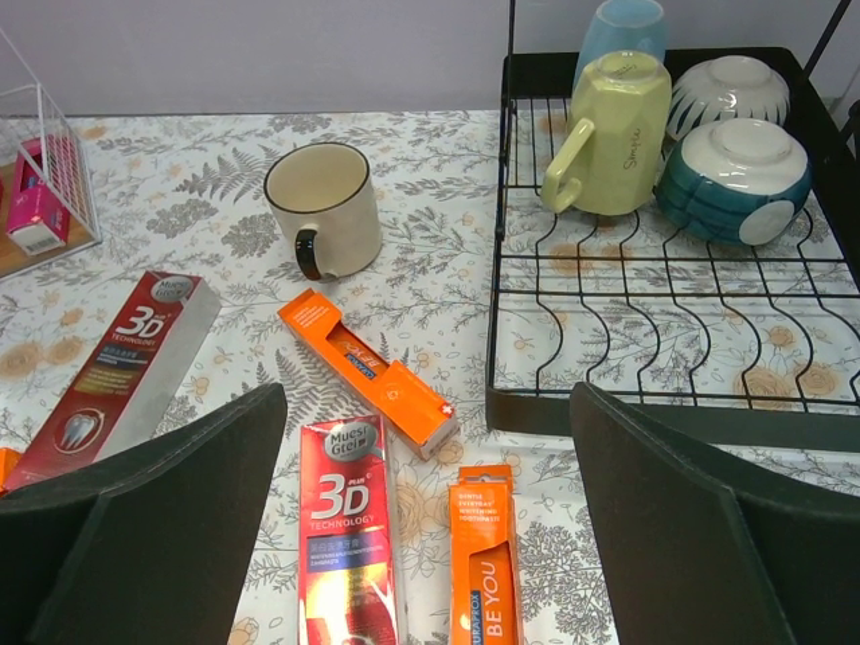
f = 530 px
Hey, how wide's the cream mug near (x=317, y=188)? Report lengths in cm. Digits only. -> 8.2
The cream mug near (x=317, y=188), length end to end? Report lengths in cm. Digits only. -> 11.8
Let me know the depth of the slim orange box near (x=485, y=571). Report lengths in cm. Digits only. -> 31.0
